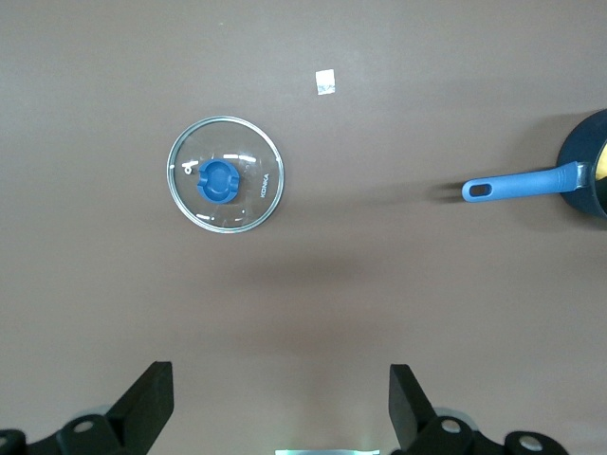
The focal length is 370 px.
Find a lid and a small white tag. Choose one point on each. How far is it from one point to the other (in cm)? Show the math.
Lid: pixel (219, 181), depth ≈ 49.3 cm
Small white tag: pixel (325, 82), depth ≈ 51.2 cm
Offset across the image ≈ 20.1 cm
Depth offset = 51.2 − 49.3 = 1.9 cm
Straight-line distance = √(offset across the image² + depth offset²) = √(20.1² + 1.9²) = 20.2 cm
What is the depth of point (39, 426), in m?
0.659
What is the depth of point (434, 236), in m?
0.567
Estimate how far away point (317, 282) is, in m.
0.586
